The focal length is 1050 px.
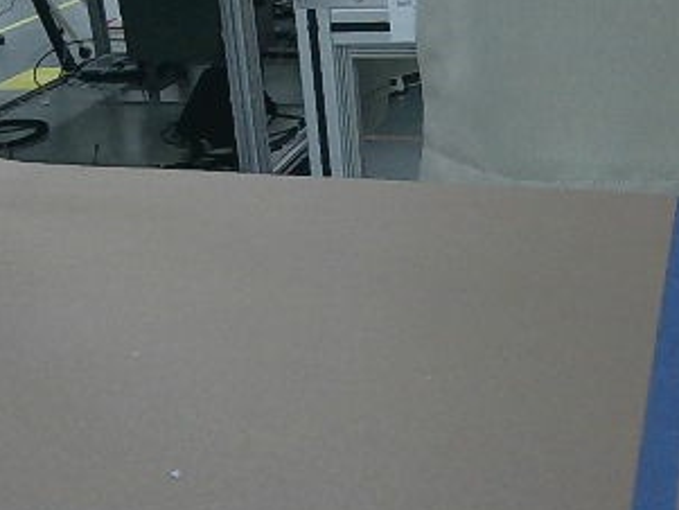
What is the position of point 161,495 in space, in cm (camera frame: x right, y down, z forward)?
(-4.8, 6.5, 28.4)

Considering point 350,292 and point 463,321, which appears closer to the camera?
point 463,321

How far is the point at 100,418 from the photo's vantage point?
0.322 m

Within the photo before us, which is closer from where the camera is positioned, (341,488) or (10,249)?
(341,488)

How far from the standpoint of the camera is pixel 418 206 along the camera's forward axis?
1.479 ft

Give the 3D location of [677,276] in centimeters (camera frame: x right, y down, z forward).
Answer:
(11.8, 0.7, 37.2)

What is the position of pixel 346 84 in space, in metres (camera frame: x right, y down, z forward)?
(0.007, -0.178, 1.087)

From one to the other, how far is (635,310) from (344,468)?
12.3cm

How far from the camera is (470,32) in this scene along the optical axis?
97.9cm

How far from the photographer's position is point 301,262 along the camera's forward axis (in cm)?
41.0

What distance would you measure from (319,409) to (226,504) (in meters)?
0.049

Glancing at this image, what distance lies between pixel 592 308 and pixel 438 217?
98mm

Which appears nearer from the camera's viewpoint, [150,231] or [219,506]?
[219,506]

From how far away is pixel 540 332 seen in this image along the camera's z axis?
13.61 inches

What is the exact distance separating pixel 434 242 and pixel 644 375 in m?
0.118

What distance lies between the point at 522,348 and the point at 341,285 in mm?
80

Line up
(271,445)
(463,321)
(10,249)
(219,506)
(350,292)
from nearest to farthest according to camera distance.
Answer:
(219,506) < (271,445) < (463,321) < (350,292) < (10,249)

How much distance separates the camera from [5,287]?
0.415 meters

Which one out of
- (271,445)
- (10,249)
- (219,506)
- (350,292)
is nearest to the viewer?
(219,506)

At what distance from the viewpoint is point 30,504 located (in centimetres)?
28.6

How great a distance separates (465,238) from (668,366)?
4.55 inches

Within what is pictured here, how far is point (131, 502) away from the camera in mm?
283

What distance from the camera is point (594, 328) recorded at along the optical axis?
34.6 centimetres
